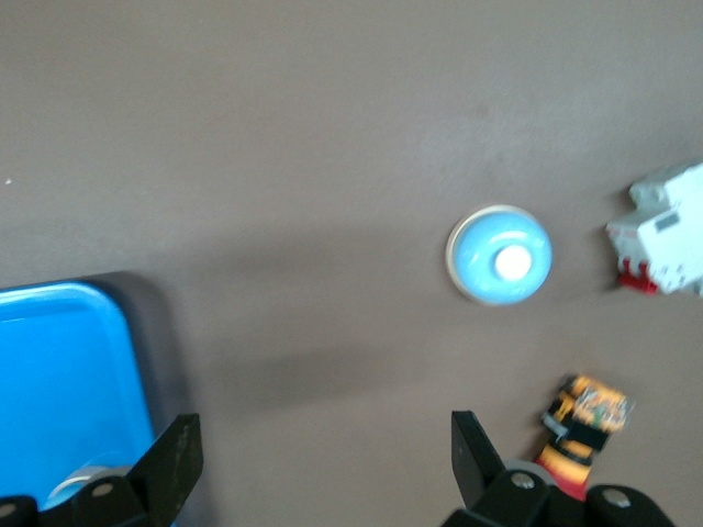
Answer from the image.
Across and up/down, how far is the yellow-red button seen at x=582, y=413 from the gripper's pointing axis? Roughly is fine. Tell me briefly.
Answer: Move 16 centimetres to the right and 5 centimetres down.
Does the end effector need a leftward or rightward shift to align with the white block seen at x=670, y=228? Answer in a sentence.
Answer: The side of the gripper that the white block seen at x=670, y=228 is on is the right.
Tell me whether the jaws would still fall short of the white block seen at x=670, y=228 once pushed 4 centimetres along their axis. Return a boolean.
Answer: True
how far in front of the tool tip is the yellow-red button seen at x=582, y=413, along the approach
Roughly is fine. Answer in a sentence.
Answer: Projected onto the approach axis, the distance from the fingertips to the yellow-red button seen at x=582, y=413 comes to 10 centimetres.
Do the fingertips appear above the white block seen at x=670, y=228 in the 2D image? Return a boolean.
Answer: False.
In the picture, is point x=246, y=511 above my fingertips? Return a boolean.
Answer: False.
